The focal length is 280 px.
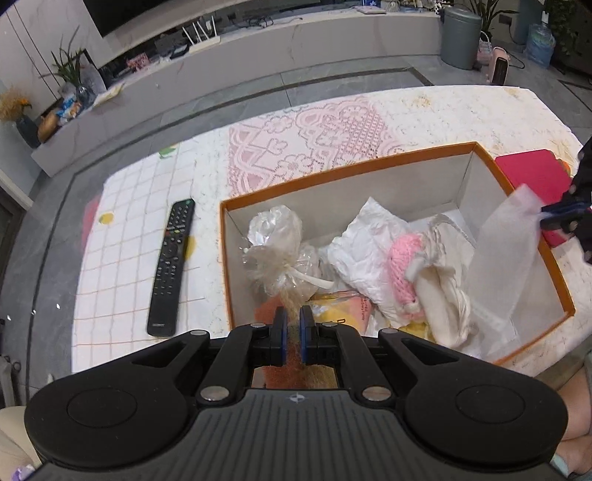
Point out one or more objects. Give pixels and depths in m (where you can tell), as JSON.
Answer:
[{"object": "box", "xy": [403, 157], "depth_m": 0.258}, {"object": "lace-covered tabletop", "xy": [333, 122]}]

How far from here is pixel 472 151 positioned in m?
0.249

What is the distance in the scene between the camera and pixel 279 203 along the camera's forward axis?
275mm

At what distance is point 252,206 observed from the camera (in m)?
0.271

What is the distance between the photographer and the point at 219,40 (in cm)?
117.2

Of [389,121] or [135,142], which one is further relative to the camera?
[135,142]

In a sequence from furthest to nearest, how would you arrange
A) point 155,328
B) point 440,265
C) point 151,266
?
point 151,266 > point 155,328 > point 440,265

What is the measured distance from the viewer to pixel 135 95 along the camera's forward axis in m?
1.276

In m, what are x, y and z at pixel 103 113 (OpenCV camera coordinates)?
(-1.219, -0.867, 1.287)

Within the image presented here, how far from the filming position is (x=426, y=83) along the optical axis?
1.126 m

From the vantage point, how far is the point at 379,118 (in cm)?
44.5

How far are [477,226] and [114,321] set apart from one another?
20.31 inches

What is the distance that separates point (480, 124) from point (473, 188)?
26.0 cm

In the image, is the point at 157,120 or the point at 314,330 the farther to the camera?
the point at 157,120

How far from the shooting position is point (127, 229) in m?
0.425

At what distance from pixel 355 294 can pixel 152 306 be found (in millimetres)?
256

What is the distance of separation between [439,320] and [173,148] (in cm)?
56.2

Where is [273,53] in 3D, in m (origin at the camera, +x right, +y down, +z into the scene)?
(-0.119, -1.092, 1.255)
